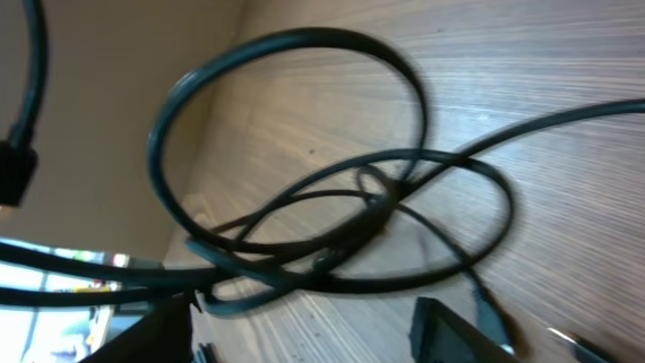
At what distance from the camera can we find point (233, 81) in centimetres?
79.1

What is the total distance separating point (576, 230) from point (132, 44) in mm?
823

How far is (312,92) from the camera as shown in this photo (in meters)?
0.513

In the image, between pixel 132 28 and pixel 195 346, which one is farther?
pixel 132 28

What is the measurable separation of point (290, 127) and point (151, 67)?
433 millimetres

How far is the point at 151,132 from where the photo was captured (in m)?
0.818

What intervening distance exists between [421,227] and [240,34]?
67.9 centimetres

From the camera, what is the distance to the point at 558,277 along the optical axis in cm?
23.2

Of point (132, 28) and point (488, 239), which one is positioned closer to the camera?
point (488, 239)

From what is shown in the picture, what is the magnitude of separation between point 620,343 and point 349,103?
32.7 centimetres

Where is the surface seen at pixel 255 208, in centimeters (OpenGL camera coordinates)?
(-10.7, -4.3, -57.9)

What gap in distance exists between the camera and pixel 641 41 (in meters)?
0.225

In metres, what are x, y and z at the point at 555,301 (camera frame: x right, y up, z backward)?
(0.144, -0.074, -0.231)

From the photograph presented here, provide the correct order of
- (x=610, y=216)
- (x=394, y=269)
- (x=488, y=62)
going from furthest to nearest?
(x=394, y=269), (x=488, y=62), (x=610, y=216)

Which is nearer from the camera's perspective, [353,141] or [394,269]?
[394,269]

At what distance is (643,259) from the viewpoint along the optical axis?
0.203 meters

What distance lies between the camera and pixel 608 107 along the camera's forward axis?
0.231m

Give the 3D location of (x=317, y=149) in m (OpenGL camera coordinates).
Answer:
(-0.007, 0.041, -0.476)

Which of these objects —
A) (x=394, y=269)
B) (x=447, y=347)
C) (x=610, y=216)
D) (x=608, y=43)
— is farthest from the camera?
(x=394, y=269)

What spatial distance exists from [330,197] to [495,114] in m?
0.202

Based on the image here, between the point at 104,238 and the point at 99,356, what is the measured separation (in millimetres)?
914

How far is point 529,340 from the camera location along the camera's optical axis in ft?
0.780

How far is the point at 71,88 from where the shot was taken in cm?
71.2
